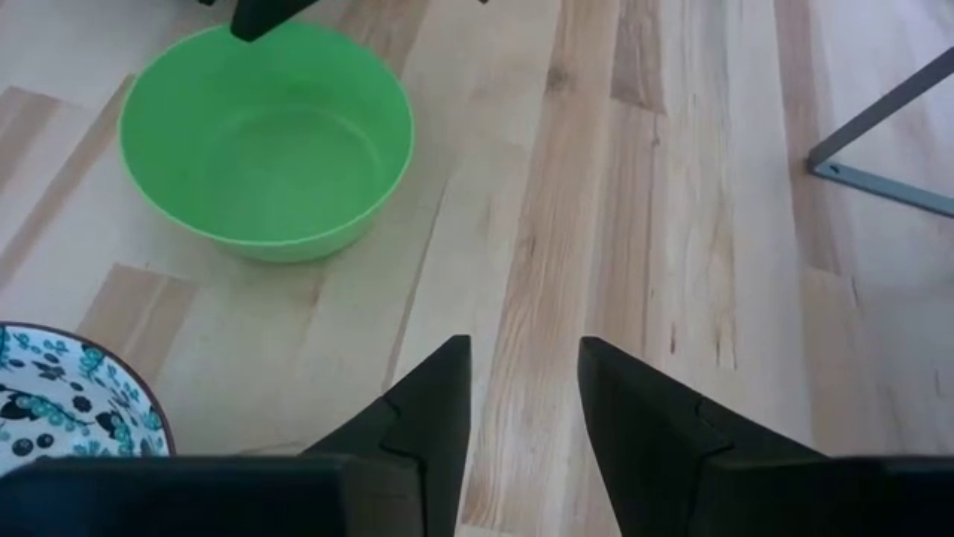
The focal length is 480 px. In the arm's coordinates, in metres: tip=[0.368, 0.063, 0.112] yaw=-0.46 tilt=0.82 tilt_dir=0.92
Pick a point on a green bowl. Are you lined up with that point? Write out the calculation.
Green bowl: pixel (266, 124)
Spot straight below the gripper: (447, 427)
Gap right in the image ≈ -0.104 m
Gap up in the image ≈ 0.148 m
Image right, in the arm's axes = (cos(yaw), sin(yaw)) = (cos(-0.46), sin(-0.46)) = (0.896, -0.444)
Image up, in the arm's axes = (-sin(yaw), cos(yaw)) = (0.444, 0.896)
Move = gap right × image right + gap up × image up = -0.104 × (0.896, -0.444) + 0.148 × (0.444, 0.896) = (-0.027, 0.179) m
Goal = tip + move = (0.368, 0.063) + (-0.027, 0.179) = (0.341, 0.242) m
Distance to move = √((-0.027)² + 0.179²) = 0.181 m
Lined up (within 0.02 m)? 0.181 ≥ 0.02, so no
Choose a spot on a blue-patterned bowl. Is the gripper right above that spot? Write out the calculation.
Blue-patterned bowl: pixel (81, 410)
Spot straight below the gripper: (447, 427)
Gap right in the image ≈ -0.137 m
Gap up in the image ≈ -0.002 m
Image right, in the arm's axes = (cos(yaw), sin(yaw)) = (cos(-0.46), sin(-0.46)) = (0.896, -0.444)
Image up, in the arm's axes = (-sin(yaw), cos(yaw)) = (0.444, 0.896)
Move = gap right × image right + gap up × image up = -0.137 × (0.896, -0.444) + (-0.002) × (0.444, 0.896) = (-0.124, 0.059) m
Goal = tip + move = (0.368, 0.063) + (-0.124, 0.059) = (0.244, 0.122) m
Distance to move = √((-0.124)² + 0.059²) = 0.137 m
Lined up (within 0.02 m)? 0.137 ≥ 0.02, so no
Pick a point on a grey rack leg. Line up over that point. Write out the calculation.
Grey rack leg: pixel (829, 170)
Spot straight below the gripper: (447, 427)
Gap right in the image ≈ 0.254 m
Gap up in the image ≈ 0.174 m
Image right, in the arm's axes = (cos(yaw), sin(yaw)) = (cos(-0.46), sin(-0.46)) = (0.896, -0.444)
Image up, in the arm's axes = (-sin(yaw), cos(yaw)) = (0.444, 0.896)
Move = gap right × image right + gap up × image up = 0.254 × (0.896, -0.444) + 0.174 × (0.444, 0.896) = (0.305, 0.043) m
Goal = tip + move = (0.368, 0.063) + (0.305, 0.043) = (0.673, 0.106) m
Distance to move = √(0.305² + 0.043²) = 0.308 m
Lined up to begin with (within 0.02 m)? 0.308 ≥ 0.02, so no
